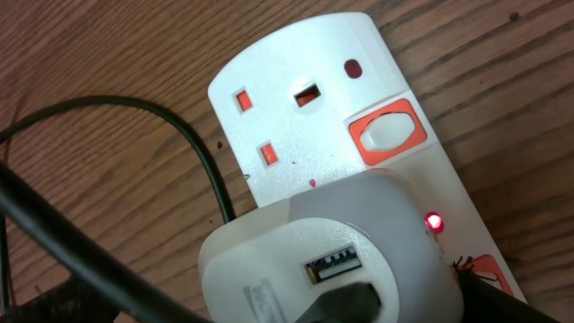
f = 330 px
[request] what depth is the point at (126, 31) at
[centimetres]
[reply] approximately 17.7 centimetres
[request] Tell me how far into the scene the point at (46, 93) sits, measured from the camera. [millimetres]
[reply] approximately 202 millimetres
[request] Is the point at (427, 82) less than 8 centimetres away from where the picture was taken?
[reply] nope
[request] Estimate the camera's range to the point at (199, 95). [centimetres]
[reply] approximately 16.2 centimetres
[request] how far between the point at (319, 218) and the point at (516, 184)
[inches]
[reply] approximately 3.1 inches
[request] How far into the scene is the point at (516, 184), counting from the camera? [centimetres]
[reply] approximately 11.5 centimetres
